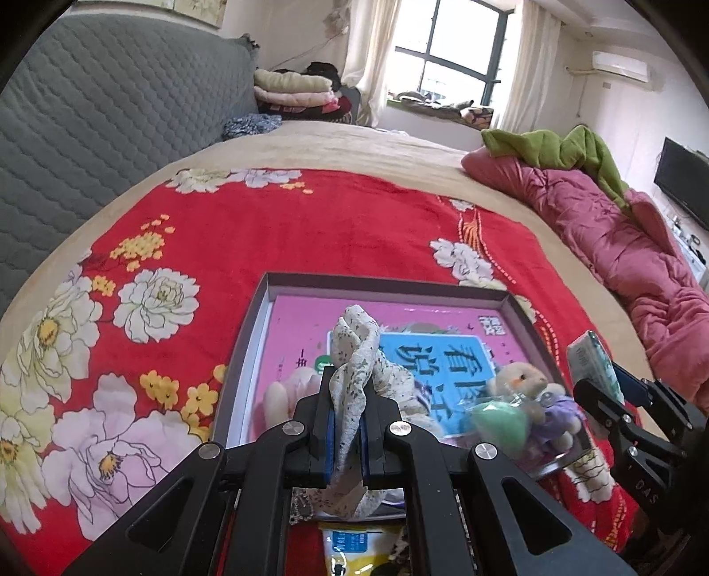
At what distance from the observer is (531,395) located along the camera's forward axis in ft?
0.622

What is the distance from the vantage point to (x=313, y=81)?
4.116ft

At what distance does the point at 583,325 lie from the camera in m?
0.326

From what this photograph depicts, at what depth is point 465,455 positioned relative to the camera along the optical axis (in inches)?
2.68

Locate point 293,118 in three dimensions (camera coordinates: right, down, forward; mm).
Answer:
(-348, -1141, 1379)

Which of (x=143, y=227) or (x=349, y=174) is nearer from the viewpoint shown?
(x=143, y=227)

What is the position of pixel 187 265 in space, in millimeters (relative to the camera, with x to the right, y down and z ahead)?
(-198, -47, 289)

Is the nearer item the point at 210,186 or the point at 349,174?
the point at 210,186

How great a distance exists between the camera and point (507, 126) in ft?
6.651

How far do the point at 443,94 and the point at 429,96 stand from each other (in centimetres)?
36.4

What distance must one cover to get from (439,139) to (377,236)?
263.4cm

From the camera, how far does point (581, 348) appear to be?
0.432 ft

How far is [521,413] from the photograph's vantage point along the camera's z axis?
16.5cm

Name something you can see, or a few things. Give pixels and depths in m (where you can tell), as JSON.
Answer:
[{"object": "shallow rectangular grey cardboard box", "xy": [380, 283], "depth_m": 0.296}, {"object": "purple outfit", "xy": [559, 419], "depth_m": 0.166}, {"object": "grey quilted headboard", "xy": [111, 110]}, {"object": "window", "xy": [448, 48]}, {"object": "white speckled fabric scrunchie", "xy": [354, 354], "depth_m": 0.104}, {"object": "green blanket", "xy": [563, 148]}]

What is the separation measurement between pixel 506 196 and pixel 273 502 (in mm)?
1056

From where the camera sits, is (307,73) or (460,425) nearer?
(460,425)

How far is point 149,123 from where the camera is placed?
475 mm

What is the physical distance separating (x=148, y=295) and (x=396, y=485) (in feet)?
0.986
